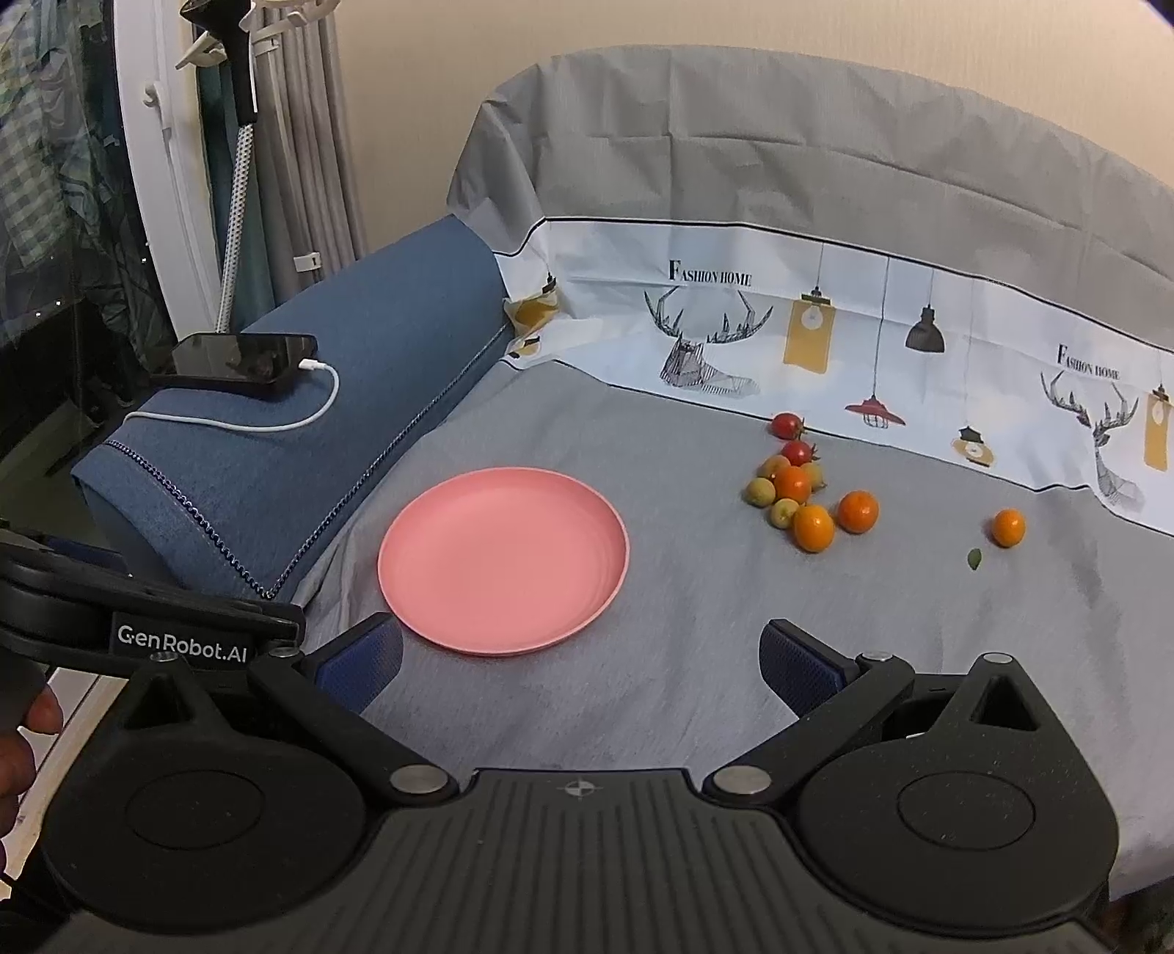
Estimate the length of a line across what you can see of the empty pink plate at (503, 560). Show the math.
Actual size: about 20.0 cm
Opposite edges: (379, 587), (628, 535)
Size in the image = sqrt((628 - 379)^2 + (587 - 535)^2) = 254 px
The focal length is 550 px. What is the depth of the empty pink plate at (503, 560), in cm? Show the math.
Depth = focal length * actual size / size in the image = 550 * 20.0 / 254 = 43.3 cm
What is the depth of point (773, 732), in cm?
32.9
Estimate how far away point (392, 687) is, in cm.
35.9
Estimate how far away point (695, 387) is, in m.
0.657
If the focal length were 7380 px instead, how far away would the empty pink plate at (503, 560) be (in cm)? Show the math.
Depth = focal length * actual size / size in the image = 7380 * 20.0 / 254 = 581.1 cm
